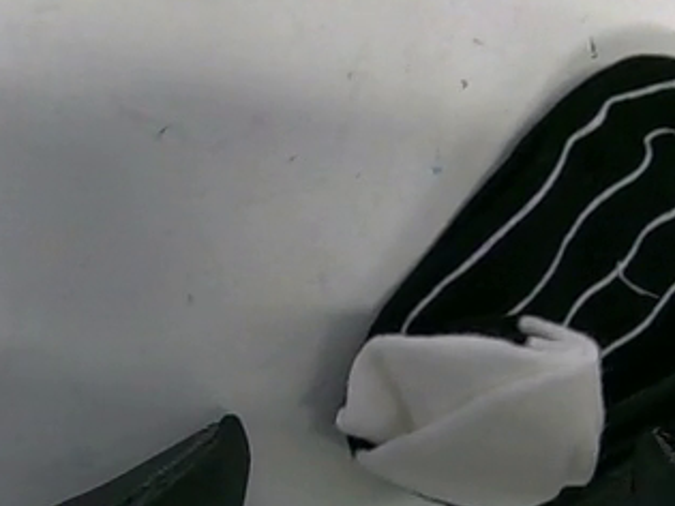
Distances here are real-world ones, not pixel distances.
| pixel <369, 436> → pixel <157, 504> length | 2.2 inches |
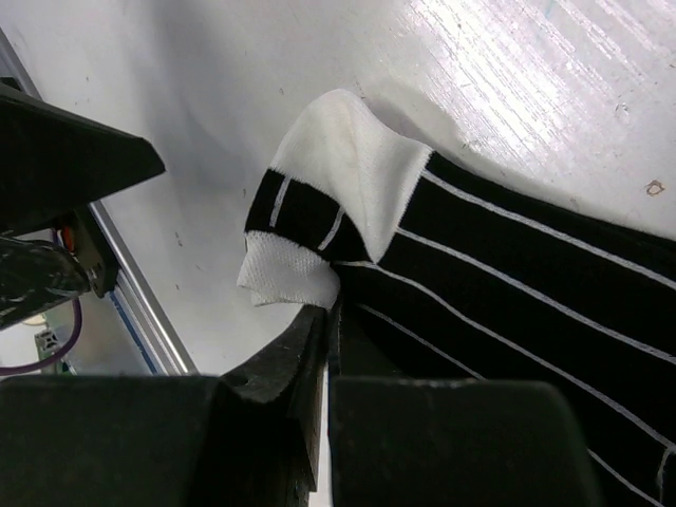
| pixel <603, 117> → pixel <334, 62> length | 2.9 inches |
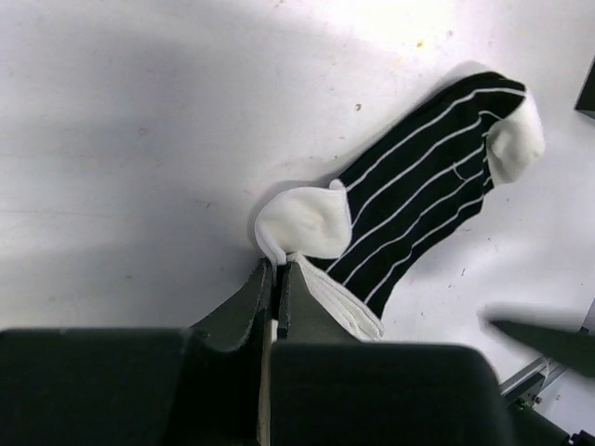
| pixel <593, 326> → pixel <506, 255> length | 18.6 inches |
